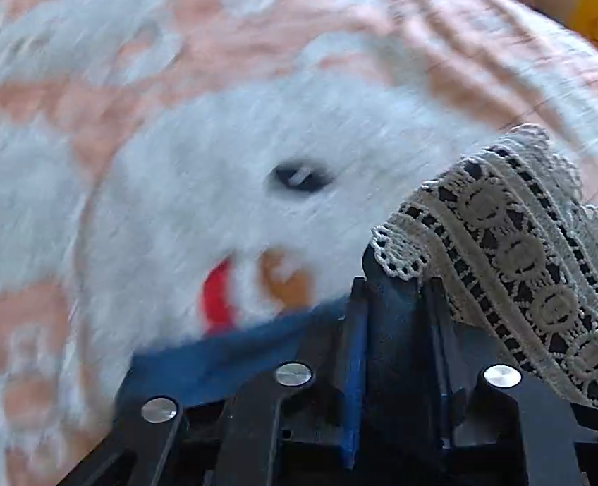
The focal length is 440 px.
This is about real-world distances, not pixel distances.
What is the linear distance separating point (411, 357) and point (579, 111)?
0.29m

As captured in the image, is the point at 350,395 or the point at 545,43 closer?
the point at 350,395

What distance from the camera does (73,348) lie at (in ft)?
0.52

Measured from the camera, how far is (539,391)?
67 mm

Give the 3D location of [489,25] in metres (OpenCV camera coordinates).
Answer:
(0.177, -0.209, 0.351)

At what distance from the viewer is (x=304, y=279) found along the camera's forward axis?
18.9 cm

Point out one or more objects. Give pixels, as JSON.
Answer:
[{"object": "lace hem", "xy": [565, 290]}]

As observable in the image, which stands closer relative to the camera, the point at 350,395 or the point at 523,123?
the point at 350,395

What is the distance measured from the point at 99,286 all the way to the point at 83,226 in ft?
0.11

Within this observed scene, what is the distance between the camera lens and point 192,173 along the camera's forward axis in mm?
219

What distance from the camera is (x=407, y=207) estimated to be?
0.12 meters

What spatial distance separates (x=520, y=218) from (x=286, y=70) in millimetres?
221

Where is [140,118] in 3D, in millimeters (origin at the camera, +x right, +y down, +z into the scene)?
(-97, -70, 240)

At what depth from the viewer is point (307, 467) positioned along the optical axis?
0.07 meters

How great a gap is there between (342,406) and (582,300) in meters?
0.07

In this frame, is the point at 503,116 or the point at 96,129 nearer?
the point at 96,129

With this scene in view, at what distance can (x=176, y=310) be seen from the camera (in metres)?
0.17

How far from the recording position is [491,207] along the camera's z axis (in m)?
0.11
